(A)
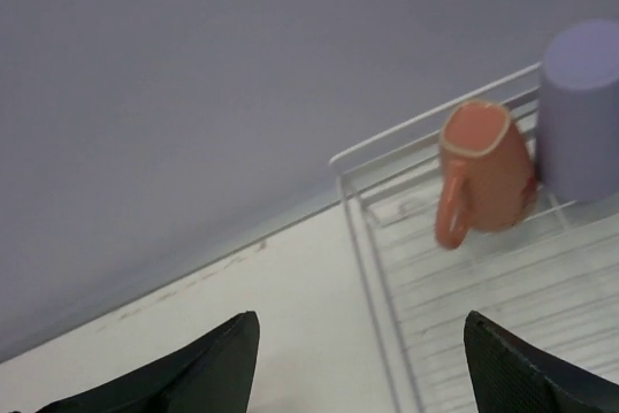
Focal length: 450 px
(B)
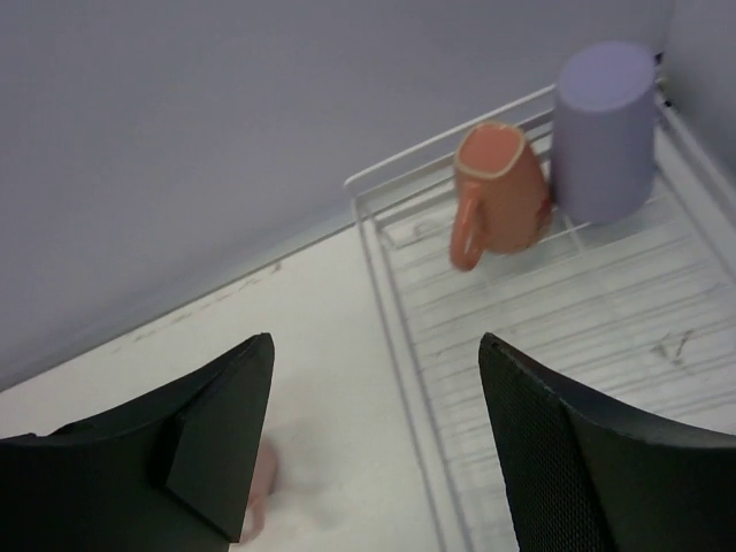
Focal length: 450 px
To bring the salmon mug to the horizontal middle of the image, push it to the left.
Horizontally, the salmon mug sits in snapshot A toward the right.
